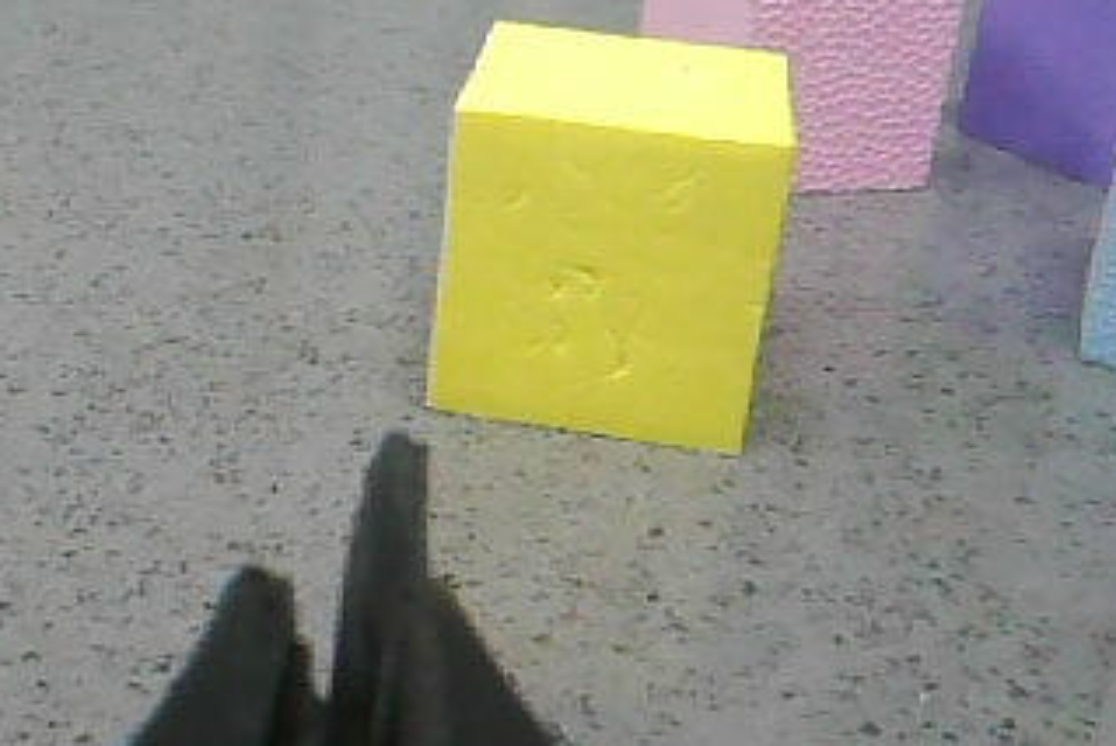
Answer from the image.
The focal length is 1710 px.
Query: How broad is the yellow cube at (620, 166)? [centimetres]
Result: ~5.9 centimeters.
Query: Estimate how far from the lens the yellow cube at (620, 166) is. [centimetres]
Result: ~30.6 centimeters.
